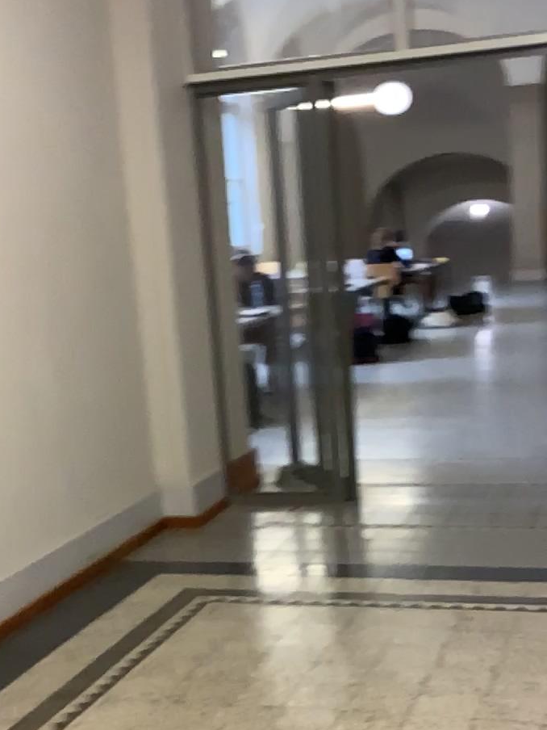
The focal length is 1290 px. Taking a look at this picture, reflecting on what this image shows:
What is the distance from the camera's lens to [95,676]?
432 cm

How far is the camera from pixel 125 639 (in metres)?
4.68

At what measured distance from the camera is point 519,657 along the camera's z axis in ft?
13.9

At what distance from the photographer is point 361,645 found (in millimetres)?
4429
